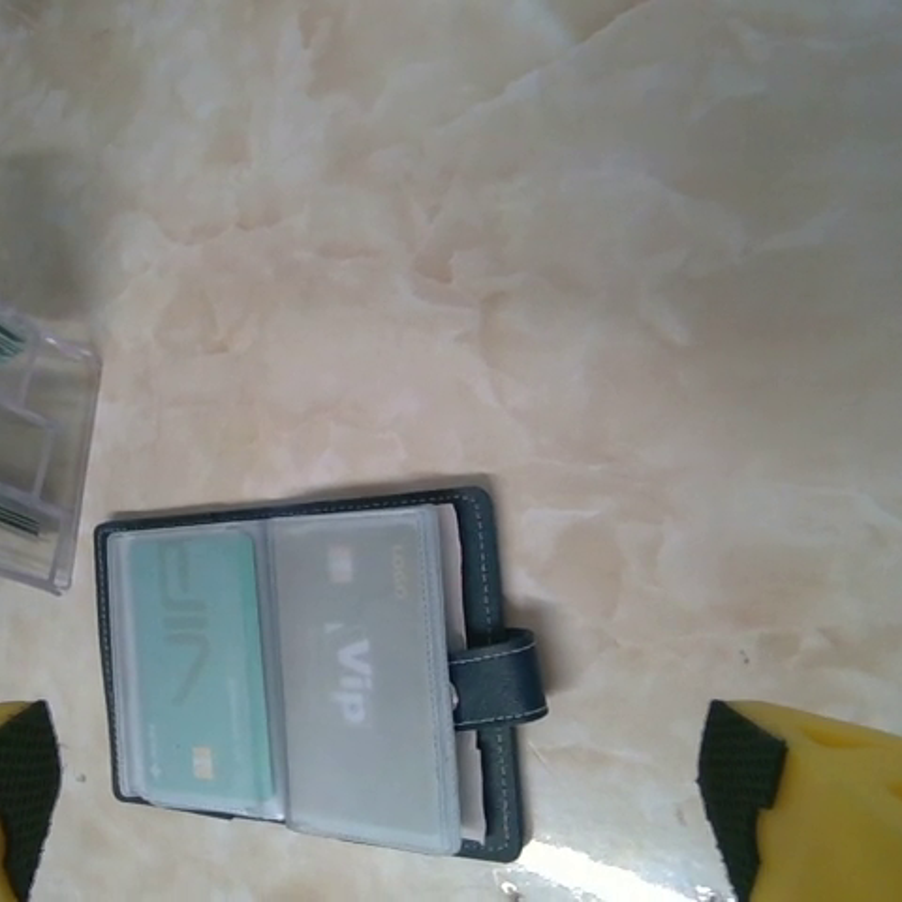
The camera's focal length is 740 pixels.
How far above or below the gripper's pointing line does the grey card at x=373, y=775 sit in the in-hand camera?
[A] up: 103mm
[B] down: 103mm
[B] down: 103mm

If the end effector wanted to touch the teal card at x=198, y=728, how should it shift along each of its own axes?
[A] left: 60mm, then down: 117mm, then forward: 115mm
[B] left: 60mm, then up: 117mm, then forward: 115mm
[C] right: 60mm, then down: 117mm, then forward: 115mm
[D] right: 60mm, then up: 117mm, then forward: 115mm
[A] left: 60mm, then down: 117mm, then forward: 115mm

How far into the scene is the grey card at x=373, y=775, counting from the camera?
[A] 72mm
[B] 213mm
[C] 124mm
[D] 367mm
[B] 213mm

